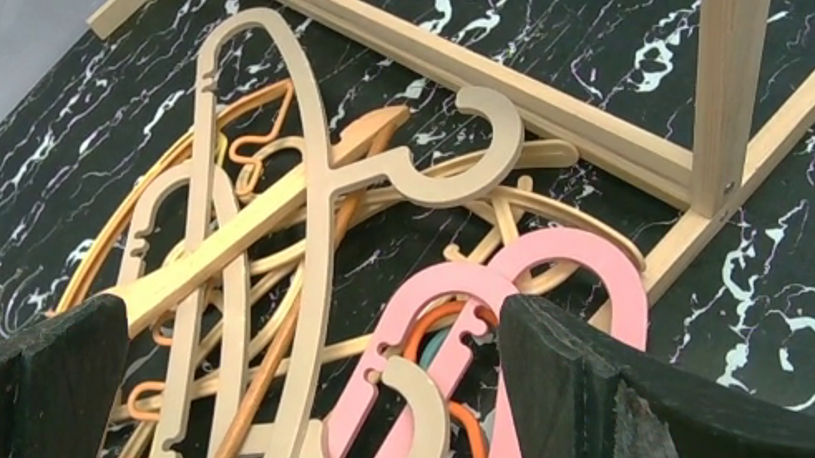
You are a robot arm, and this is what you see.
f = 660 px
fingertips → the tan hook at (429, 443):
16.4 cm
